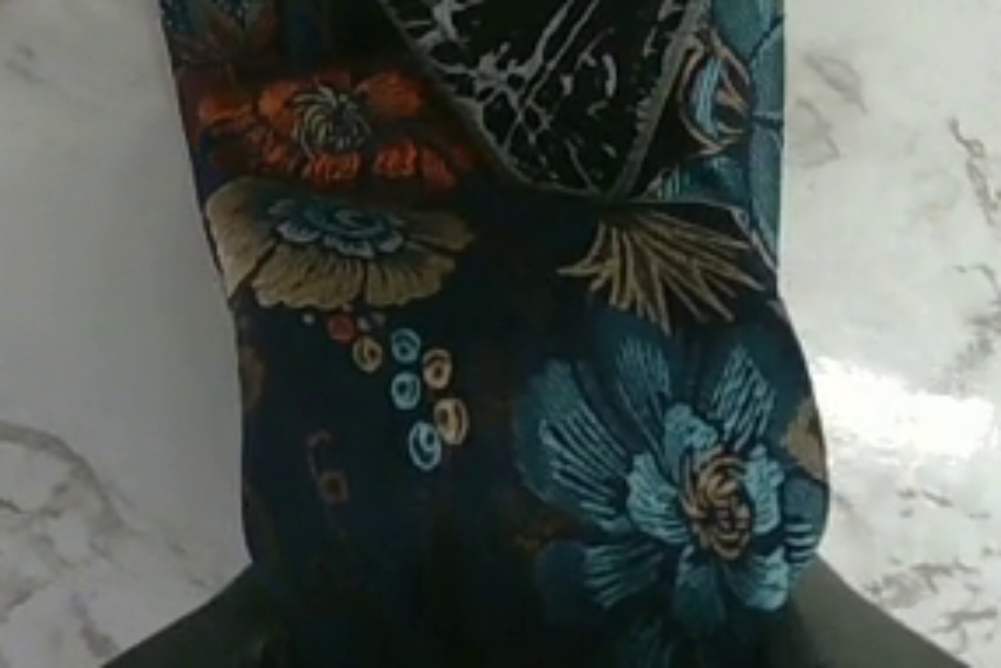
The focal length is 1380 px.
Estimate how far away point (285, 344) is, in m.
0.109
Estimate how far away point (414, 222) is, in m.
0.117
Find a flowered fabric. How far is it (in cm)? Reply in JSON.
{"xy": [530, 470], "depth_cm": 10.5}
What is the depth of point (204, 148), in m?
0.129
